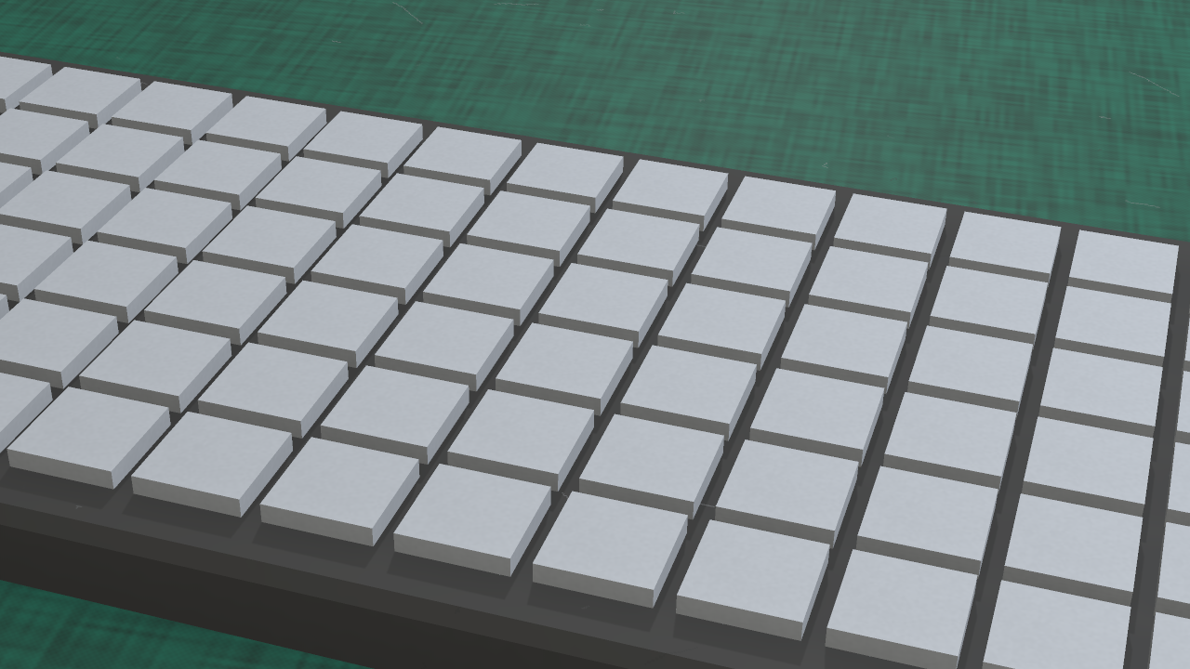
distance camera to the spot at column 63, row 195 ... 32.5 cm.
the spot at column 91, row 28 camera distance ... 42.5 cm.
the spot at column 13, row 106 to the spot at column 1020, row 531 straight line ... 20.6 cm.
